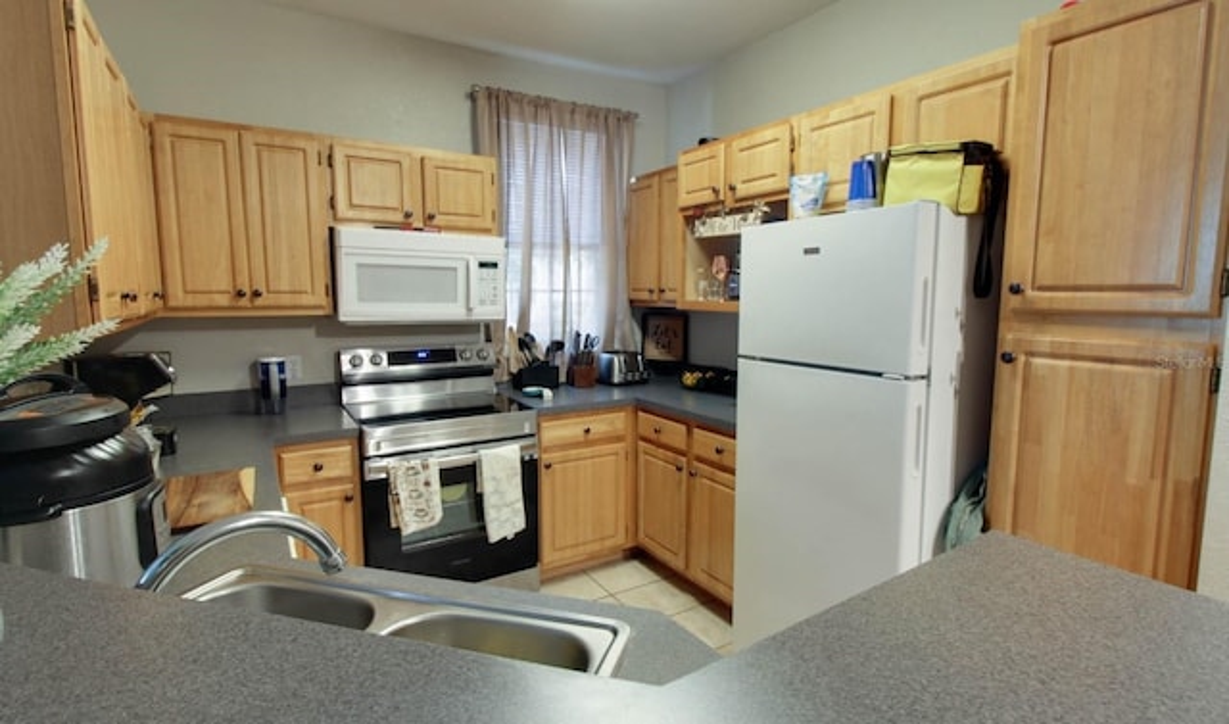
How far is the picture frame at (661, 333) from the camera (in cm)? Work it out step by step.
Endpoints: (664, 309), (664, 363)
Actual span: about 33.5 cm
Span in the image = 363 - 309 = 54 px
Focal length: about 600 px
Distance = focal length * actual span / span in the image = 600 * 33.5 / 54 = 372.2 cm
